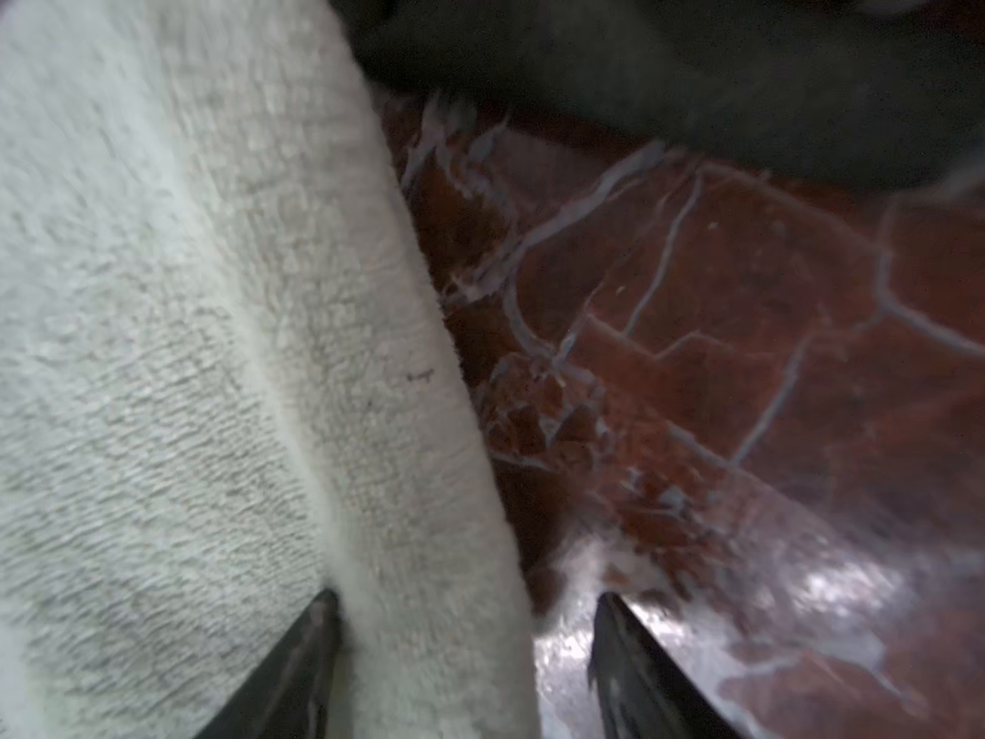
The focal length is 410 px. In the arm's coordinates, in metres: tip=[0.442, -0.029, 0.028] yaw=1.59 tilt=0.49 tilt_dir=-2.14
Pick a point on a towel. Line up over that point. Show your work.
Towel: pixel (183, 437)
Going straight down, the gripper lands at: (500, 553)
Offset right in the picture ≈ -0.046 m
Offset up in the picture ≈ 0.041 m
Picture right, in the arm's axes = (cos(yaw), sin(yaw)) = (cos(1.59), sin(1.59)) = (-0.019, 1.000)
Picture up, in the arm's axes = (-sin(yaw), cos(yaw)) = (-1.000, -0.019)
Move = offset right × picture right + offset up × picture up = -0.046 × (-0.019, 1.000) + 0.041 × (-1.000, -0.019) = (-0.040, -0.047) m
New position = tip + move = (0.442, -0.029) + (-0.040, -0.047) = (0.402, -0.076) m
Distance to move = √((-0.040)² + (-0.047)²) = 0.062 m
Lined up before moving (within 0.02 m)? 0.062 ≥ 0.02, so no
